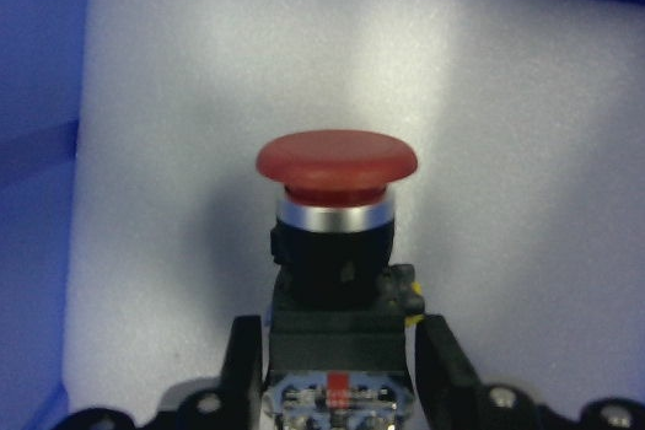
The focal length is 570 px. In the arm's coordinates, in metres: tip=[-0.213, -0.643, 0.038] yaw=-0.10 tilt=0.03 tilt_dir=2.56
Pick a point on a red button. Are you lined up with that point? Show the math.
Red button: at (338, 157)
Where the gripper would land: (338, 349)
Offset right in the picture ~ -0.001 m
Offset up in the picture ~ 0.057 m
Picture right, in the arm's axes = (cos(yaw), sin(yaw)) = (cos(-0.10), sin(-0.10)) = (0.995, -0.100)
Picture up, in the arm's axes = (-sin(yaw), cos(yaw)) = (0.100, 0.995)
Move = offset right * picture right + offset up * picture up = -0.001 * (0.995, -0.100) + 0.057 * (0.100, 0.995) = (0.005, 0.057) m
Goal = tip + move = (-0.213, -0.643) + (0.005, 0.057) = (-0.208, -0.586) m
Distance to move = sqrt(0.005**2 + 0.057**2) = 0.057 m
Lined up (within 0.02 m)? 0.057 >= 0.02, so no
